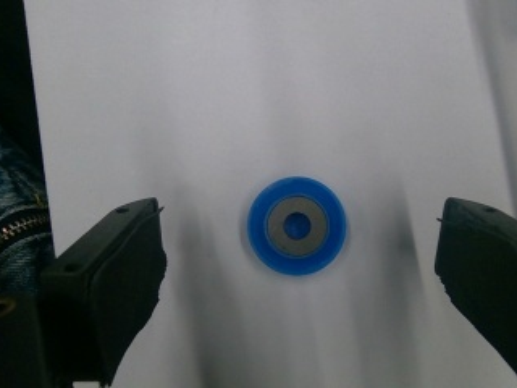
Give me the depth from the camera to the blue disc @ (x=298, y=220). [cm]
10.5 cm
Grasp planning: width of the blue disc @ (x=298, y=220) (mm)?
29 mm
